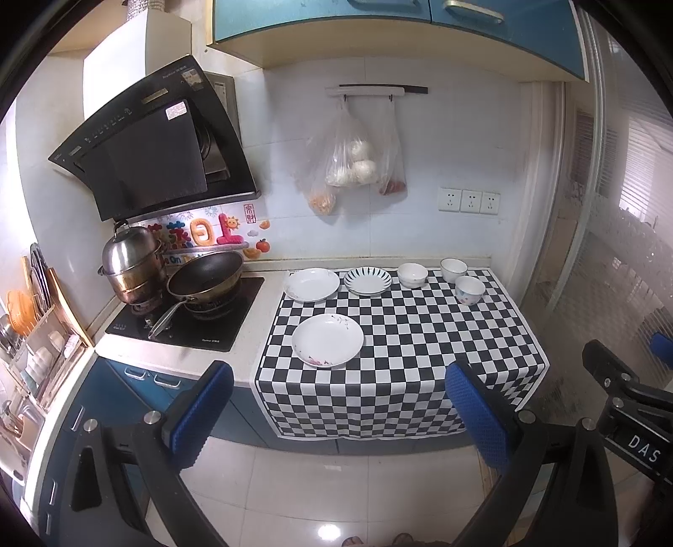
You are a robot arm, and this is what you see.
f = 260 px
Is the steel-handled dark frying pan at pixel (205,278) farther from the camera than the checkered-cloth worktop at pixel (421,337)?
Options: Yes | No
Yes

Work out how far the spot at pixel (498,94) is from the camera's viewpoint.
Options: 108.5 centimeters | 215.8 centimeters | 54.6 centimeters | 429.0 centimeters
54.6 centimeters

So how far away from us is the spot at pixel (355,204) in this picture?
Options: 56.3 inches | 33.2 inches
33.2 inches

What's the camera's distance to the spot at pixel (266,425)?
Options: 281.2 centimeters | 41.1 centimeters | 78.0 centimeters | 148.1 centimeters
78.0 centimeters

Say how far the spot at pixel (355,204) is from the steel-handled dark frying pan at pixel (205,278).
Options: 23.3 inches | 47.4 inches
23.3 inches

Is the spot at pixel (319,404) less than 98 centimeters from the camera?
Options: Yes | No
Yes

